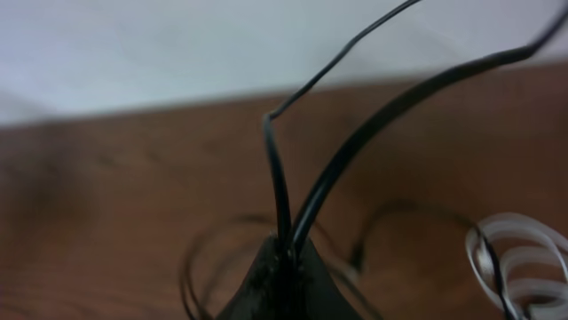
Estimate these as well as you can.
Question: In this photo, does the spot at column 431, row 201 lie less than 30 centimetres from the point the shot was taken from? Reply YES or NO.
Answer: NO

